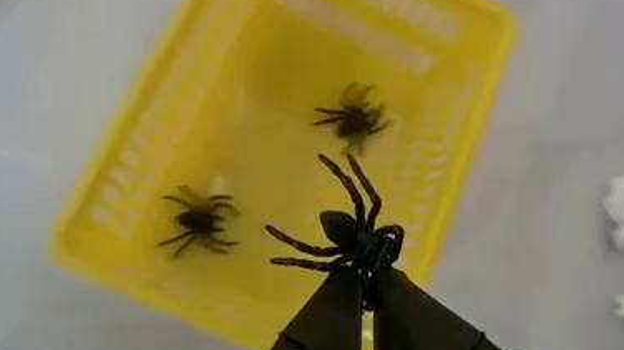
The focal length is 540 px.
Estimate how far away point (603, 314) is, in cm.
24.9
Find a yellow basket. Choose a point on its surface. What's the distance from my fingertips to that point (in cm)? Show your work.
Where the fingertips would meet: pixel (368, 293), depth: about 11.0 cm
Yellow basket: pixel (168, 186), depth: about 21.9 cm
Ahead = object depth - fingertip depth = 21.9 - 11.0 = 10.9 cm
Right of the fingertips: about -7.1 cm
Down from the fingertips: about -2.4 cm
Straight-line distance = sqrt(ahead^2 + right^2 + down^2) = sqrt(10.9^2 + (-7.1)^2 + (-2.4)^2) = 13.2 cm
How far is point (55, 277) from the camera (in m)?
0.21
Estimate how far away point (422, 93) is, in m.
0.24
